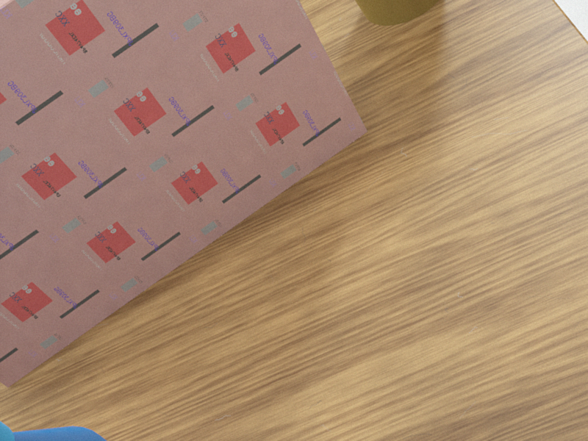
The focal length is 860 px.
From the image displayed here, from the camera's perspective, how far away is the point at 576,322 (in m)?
0.407

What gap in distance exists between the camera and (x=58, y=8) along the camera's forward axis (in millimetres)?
427

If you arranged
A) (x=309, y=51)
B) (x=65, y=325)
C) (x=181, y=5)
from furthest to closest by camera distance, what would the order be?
(x=65, y=325) > (x=309, y=51) > (x=181, y=5)

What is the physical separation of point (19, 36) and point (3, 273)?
14.5 cm

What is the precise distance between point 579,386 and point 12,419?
1.108 ft

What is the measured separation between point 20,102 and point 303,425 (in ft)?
0.728

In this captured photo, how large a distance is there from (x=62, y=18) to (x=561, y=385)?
30.0 centimetres

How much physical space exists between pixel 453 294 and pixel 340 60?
234 mm

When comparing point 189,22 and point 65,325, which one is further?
point 65,325

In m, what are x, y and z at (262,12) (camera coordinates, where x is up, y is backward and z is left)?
(0.115, -0.476, 0.018)

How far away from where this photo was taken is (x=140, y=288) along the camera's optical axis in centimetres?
54.8

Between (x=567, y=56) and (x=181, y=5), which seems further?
(x=567, y=56)

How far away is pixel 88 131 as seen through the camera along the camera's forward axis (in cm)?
47.2

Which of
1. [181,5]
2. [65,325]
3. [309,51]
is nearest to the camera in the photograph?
[181,5]

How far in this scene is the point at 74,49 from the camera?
0.443 metres

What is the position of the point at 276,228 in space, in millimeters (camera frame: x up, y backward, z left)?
(-5, -535, 11)

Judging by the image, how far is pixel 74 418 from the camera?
50.6cm

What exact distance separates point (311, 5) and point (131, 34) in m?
0.258

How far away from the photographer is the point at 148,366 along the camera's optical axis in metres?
0.508

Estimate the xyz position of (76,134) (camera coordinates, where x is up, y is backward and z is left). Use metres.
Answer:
(0.047, -0.470, 0.119)

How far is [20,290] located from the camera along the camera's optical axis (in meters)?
0.510

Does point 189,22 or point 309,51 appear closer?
point 189,22

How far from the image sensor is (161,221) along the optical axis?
0.525 m
